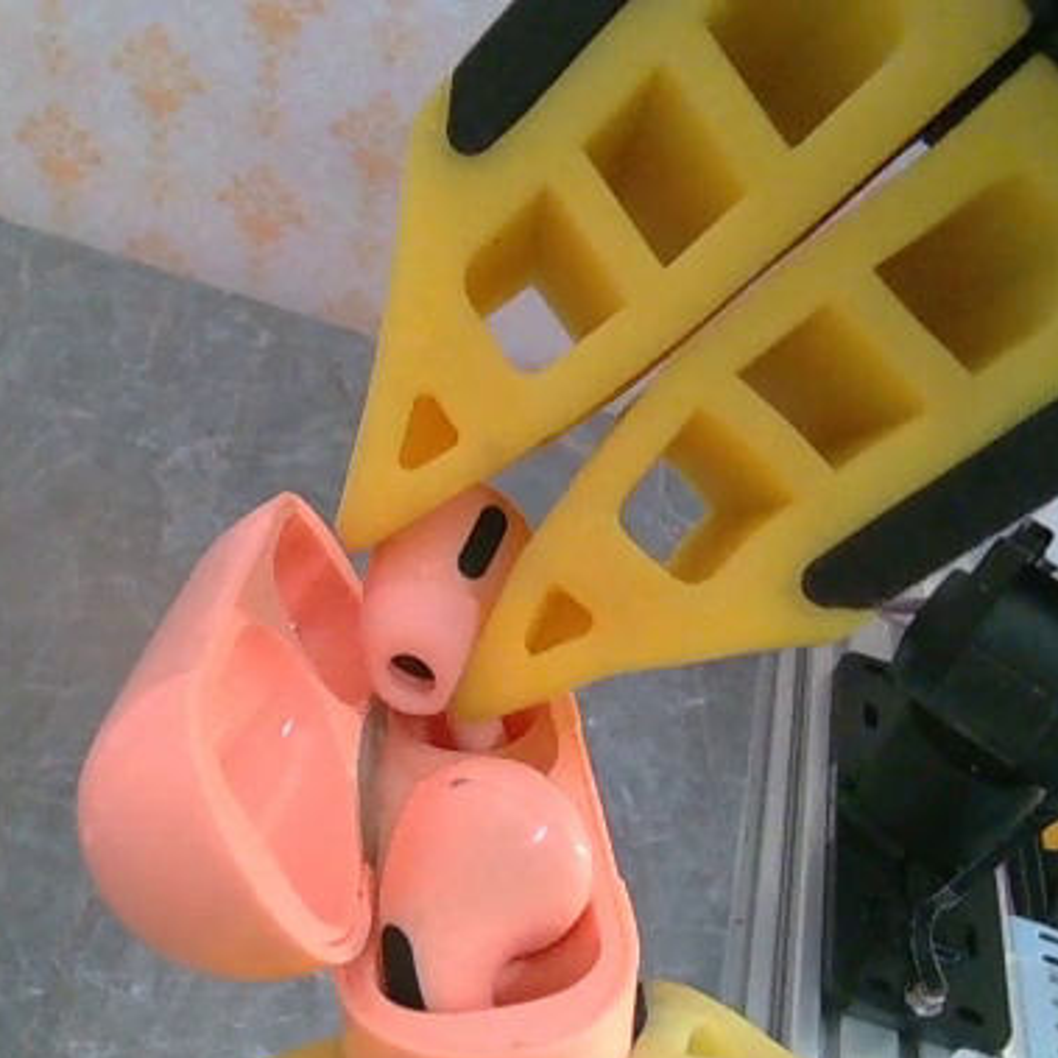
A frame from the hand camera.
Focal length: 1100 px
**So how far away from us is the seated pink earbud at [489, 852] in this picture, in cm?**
7.4

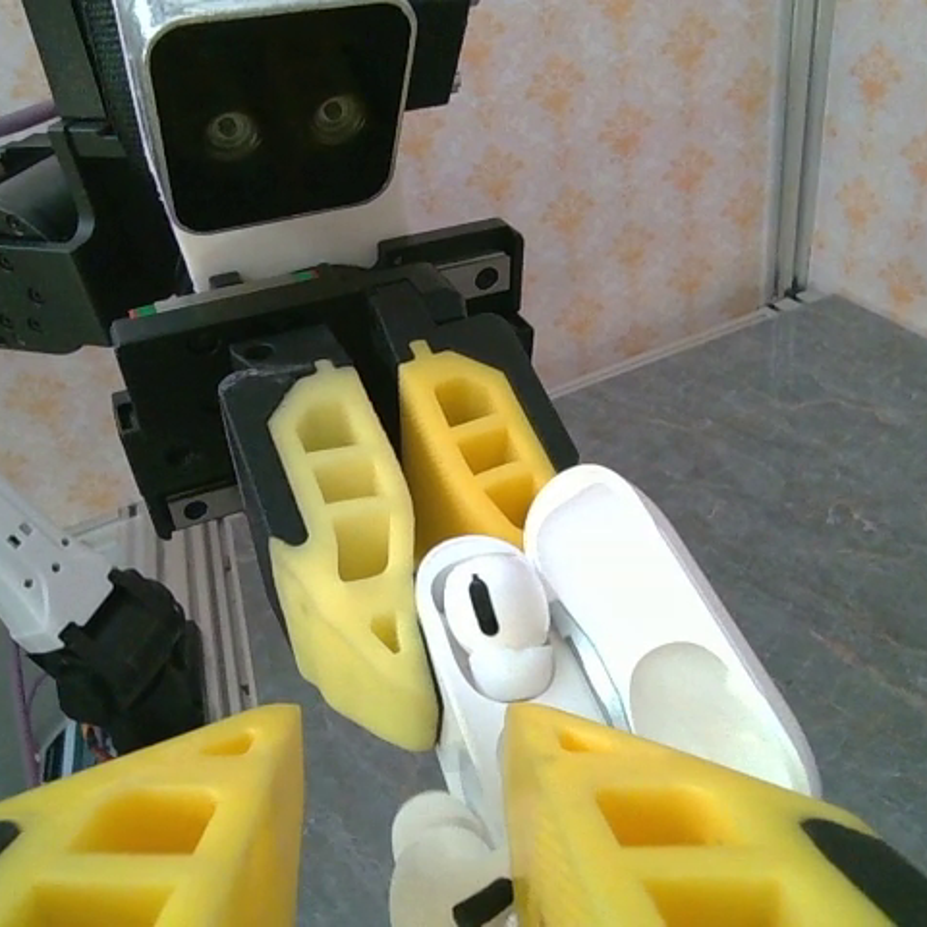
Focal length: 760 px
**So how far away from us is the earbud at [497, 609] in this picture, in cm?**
10.8

